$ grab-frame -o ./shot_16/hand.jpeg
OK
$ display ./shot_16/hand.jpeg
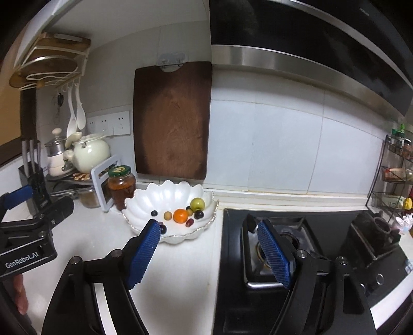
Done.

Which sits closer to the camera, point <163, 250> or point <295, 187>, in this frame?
Point <163, 250> is nearer the lens.
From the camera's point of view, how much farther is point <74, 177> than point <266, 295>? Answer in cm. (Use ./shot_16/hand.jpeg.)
Point <74, 177> is 18.7 cm farther back.
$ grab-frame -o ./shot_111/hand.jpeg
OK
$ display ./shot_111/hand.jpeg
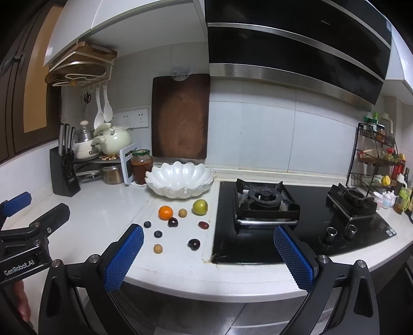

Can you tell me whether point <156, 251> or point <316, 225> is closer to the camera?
Point <156, 251>, by the look of it.
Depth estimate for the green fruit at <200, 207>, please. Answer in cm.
I'd estimate 47.4 cm.
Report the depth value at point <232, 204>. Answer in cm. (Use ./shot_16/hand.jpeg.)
57.6 cm or so.
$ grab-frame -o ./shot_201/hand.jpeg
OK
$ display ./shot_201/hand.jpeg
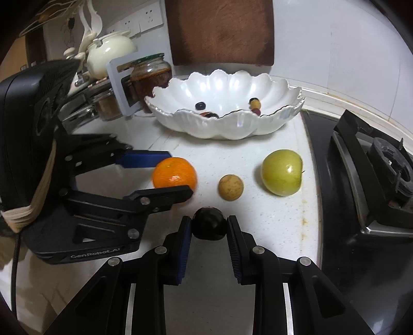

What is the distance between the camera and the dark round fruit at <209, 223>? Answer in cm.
I'd say 11.5 cm.
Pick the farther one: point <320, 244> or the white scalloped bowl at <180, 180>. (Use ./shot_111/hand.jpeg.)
Farther: the white scalloped bowl at <180, 180>
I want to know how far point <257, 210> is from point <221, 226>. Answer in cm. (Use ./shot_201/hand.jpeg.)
It comes to 5.7 cm.
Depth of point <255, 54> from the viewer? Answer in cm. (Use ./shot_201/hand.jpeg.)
Roughly 27.2 cm.
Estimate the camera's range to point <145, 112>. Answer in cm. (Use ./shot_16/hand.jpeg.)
Its depth is about 47.6 cm.
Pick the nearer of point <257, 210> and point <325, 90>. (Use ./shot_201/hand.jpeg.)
Point <257, 210>, I think.
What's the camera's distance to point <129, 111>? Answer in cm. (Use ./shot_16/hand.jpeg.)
It's 50.1 cm away.
